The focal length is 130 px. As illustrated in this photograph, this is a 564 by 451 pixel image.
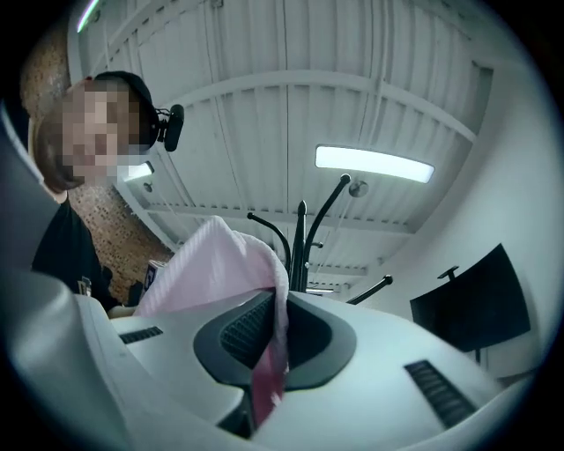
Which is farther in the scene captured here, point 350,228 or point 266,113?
point 350,228

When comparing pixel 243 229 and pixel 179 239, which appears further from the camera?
pixel 179 239

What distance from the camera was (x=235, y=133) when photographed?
1.268 metres

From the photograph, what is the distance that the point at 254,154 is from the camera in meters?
1.433

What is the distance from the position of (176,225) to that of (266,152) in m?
2.983

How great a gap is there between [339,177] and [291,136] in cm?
72.3

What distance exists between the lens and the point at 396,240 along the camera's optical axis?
1.954 metres

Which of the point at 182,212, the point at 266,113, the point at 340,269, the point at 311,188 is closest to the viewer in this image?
the point at 266,113

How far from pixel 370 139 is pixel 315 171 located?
26.74 inches

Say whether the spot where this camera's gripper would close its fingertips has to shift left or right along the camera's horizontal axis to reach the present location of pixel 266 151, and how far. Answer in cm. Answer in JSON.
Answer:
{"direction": "left", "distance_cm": 14.1}

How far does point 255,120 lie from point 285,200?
1071mm

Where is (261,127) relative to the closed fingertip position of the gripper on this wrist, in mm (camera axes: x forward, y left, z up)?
(1084, 183, 1058)

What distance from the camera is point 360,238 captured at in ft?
6.852

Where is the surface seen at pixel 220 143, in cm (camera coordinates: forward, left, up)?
(137.2, 70.6, 97.3)

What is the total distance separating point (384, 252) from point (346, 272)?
1.013m

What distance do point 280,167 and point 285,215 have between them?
0.739 meters

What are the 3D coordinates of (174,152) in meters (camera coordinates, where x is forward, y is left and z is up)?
(1.519, 1.566, 1.060)

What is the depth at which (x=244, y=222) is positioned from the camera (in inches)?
93.07

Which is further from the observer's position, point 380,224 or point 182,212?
point 182,212

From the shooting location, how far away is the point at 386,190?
1394 mm

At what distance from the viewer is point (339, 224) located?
1754 mm

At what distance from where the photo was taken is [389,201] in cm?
148.1

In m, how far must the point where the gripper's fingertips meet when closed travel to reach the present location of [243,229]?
2.521

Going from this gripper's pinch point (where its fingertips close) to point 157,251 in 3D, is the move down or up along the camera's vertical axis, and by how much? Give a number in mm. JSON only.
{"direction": "down", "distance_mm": 769}

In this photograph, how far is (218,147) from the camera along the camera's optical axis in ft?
4.651

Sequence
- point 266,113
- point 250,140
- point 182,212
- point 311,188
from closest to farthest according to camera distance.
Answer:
1. point 266,113
2. point 250,140
3. point 311,188
4. point 182,212

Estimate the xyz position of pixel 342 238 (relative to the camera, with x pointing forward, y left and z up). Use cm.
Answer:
(218.0, -109.2, -24.6)
